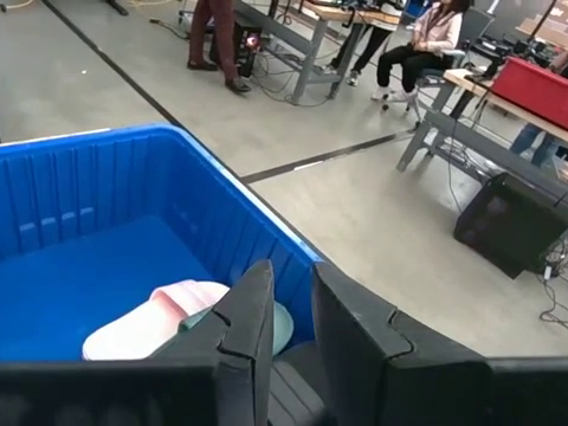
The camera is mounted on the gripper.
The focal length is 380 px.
Find the distance between pixel (206, 49) and the camera.
Answer:
The camera is 358 centimetres from pixel (206, 49).
Is pixel (501, 251) in excess of 100 centimetres from the lens?
Answer:
Yes
Depth reading at pixel (400, 238)?
Answer:
Maybe 251 centimetres.
